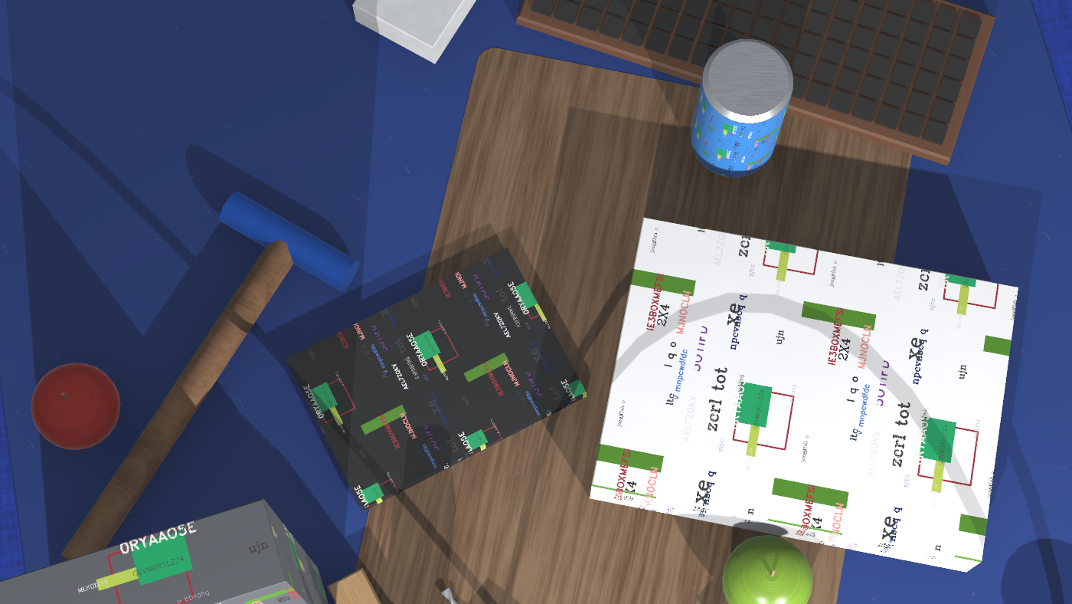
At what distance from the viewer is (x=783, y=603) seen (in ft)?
4.395

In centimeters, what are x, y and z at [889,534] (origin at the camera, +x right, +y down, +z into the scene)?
(25.1, 16.5, 135.3)

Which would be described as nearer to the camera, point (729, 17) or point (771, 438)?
point (771, 438)

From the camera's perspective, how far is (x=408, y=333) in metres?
1.439

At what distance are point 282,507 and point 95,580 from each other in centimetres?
30.8

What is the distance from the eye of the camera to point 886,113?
4.864 ft

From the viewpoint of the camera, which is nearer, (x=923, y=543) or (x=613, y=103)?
(x=923, y=543)

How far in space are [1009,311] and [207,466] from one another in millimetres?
606

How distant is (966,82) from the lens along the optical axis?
149.3 cm

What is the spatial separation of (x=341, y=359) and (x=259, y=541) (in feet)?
1.075

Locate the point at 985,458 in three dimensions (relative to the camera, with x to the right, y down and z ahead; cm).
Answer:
(32.4, 11.3, 136.8)

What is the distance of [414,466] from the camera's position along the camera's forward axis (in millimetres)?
1410

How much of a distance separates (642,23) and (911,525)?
44.8cm

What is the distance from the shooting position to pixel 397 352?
1434 millimetres

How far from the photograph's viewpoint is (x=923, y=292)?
1.403m

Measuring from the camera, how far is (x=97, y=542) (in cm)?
138.5

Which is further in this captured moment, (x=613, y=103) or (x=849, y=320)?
(x=613, y=103)
